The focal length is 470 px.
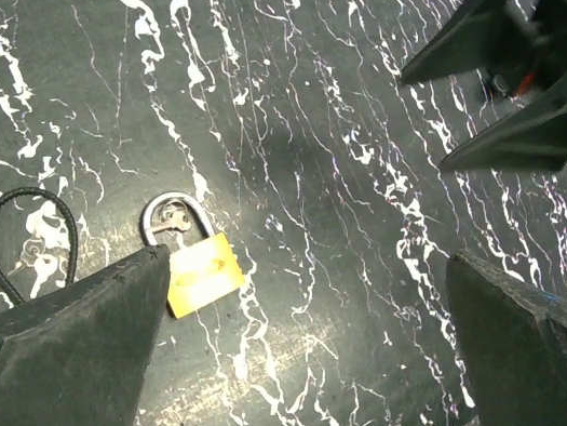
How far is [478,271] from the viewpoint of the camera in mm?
118

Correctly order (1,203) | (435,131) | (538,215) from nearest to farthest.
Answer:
(1,203), (435,131), (538,215)

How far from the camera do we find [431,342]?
19.90 inches

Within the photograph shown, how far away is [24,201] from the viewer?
1.202 ft

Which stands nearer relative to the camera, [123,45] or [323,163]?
[123,45]

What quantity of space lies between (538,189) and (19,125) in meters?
0.626

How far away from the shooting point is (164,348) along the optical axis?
389 millimetres

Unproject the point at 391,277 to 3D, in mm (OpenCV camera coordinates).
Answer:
(117, 69, 499)

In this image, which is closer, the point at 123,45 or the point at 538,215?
the point at 123,45

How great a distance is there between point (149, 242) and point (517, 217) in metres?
0.476

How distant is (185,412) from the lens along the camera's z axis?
0.386m

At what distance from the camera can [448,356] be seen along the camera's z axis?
511 millimetres

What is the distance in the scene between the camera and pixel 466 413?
506 mm

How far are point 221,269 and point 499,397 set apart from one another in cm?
31.7

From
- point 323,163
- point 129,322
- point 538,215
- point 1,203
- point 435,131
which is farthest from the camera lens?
point 538,215

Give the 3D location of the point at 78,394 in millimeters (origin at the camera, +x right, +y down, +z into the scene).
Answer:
(-41, 36, 96)

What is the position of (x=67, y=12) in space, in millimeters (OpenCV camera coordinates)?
(-185, -172, 407)

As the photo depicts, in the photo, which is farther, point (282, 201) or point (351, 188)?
point (351, 188)

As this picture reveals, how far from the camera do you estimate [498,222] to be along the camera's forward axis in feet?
1.931

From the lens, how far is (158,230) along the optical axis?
0.402 meters

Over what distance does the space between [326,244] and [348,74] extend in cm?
20.1

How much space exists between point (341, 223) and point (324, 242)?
0.030 metres

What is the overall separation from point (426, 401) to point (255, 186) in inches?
11.36
